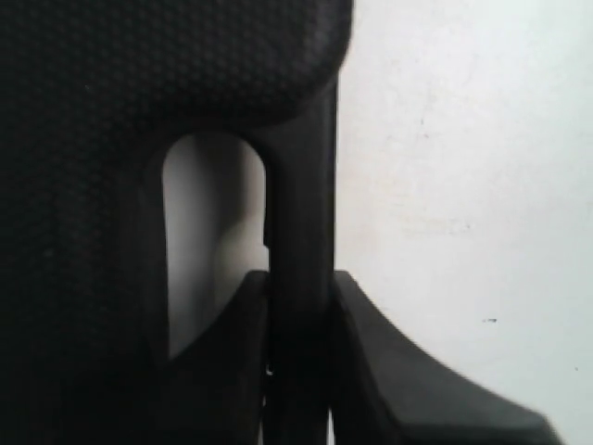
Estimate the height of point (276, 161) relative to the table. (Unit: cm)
3.6
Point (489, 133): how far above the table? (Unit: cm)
0.0
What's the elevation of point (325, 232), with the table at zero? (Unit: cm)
3.6
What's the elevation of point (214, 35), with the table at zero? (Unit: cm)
5.4
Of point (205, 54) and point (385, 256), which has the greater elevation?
point (205, 54)
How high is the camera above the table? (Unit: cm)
12.5
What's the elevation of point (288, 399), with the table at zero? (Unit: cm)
3.5
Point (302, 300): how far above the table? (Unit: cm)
3.6
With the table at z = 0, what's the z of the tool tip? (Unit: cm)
1.7
